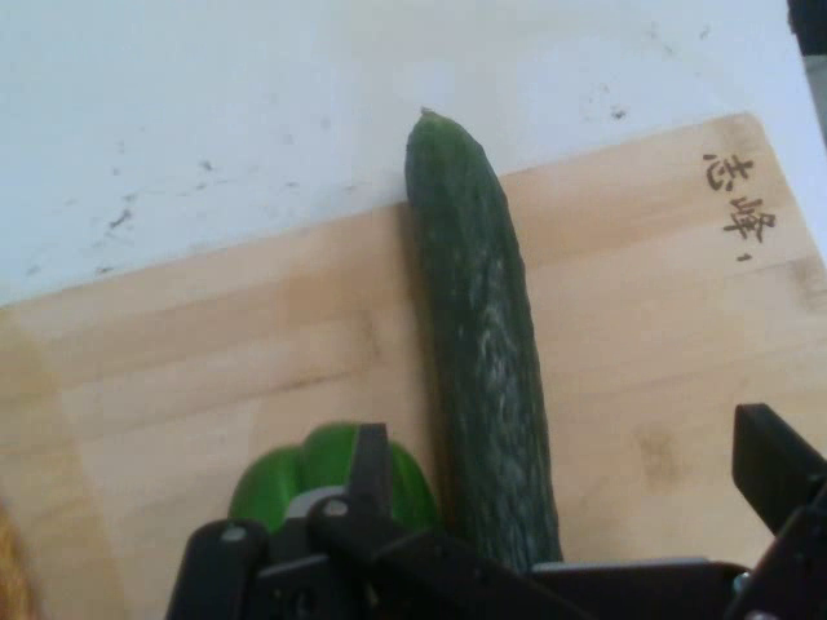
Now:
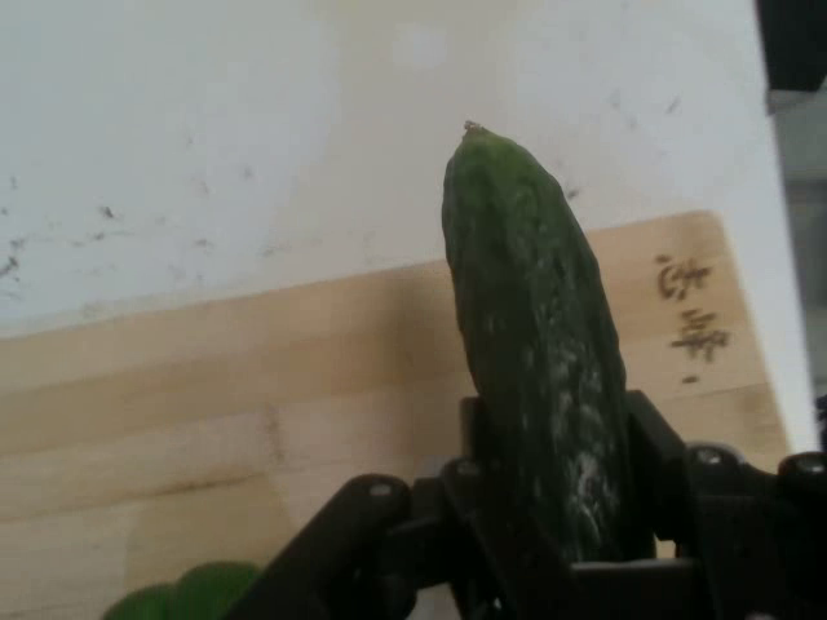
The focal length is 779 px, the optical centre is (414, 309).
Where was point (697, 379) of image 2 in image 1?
[750, 256]
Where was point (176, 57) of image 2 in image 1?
[253, 31]
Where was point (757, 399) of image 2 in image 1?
[808, 269]
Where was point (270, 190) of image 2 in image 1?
[346, 135]
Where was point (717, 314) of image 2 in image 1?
[763, 199]
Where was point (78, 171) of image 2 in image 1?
[177, 133]
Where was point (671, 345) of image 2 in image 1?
[723, 230]
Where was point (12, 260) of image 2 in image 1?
[125, 212]
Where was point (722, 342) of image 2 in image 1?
[771, 223]
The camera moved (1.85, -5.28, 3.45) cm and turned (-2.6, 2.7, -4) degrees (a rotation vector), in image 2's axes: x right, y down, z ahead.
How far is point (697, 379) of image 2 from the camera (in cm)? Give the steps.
Match in image 1: (750, 256)
Lens distortion: small
Corrected for the turn = (750, 256) rotated by (2.6, -2.7, 4) degrees = (712, 244)
Parallax in y = 244 - 379 = -135 px
Pixels from centre = 244 - 309 = -65 px
Depth = (focal length · move down - pixels from centre · move ahead) / parallax = (779 · (-5.28) - (-65) · 3.45) / (-135) = (-4113.12 - (-224.25)) / (-135) = -3888.87 / (-135) = 28.8 cm
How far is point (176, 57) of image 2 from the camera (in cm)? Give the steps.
Match in image 1: (253, 31)
Lens distortion: small
Corrected for the turn = (253, 31) rotated by (2.6, -2.7, 4) degrees = (233, -25)
Parallax in y = -25 - 57 = -82 px
Pixels from centre = -25 - 309 = -334 px
Depth = (focal length · move down - pixels from centre · move ahead) / parallax = (779 · (-5.28) - (-334) · 3.45) / (-82) = (-4113.12 - (-1152.3)) / (-82) = -2960.82 / (-82) = 36.1 cm
